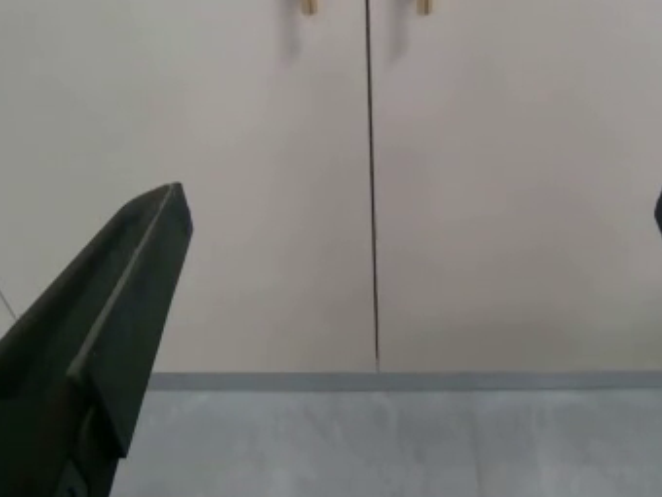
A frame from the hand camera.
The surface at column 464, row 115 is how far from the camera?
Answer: 48.4 cm.
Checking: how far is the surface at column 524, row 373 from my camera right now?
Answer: 77.0 cm.
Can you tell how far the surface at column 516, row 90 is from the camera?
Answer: 46.7 cm.
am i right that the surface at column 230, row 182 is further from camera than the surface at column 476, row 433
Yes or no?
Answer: No.
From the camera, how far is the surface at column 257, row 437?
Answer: 77.2 cm.
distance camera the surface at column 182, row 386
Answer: 81.6 cm.
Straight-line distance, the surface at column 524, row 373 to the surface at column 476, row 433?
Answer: 9.5 cm.
